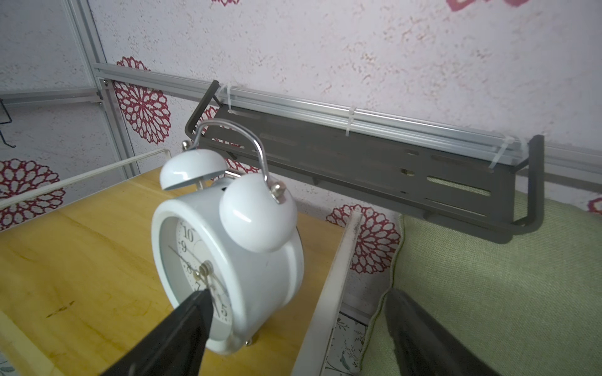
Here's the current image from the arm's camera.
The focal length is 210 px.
[INFO] vertical error from the gripper's centerline to the white twin-bell clock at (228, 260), wrist view: up: 0.023 meters
[INFO] hand lateral shift for the white twin-bell clock: left: 0.030 meters
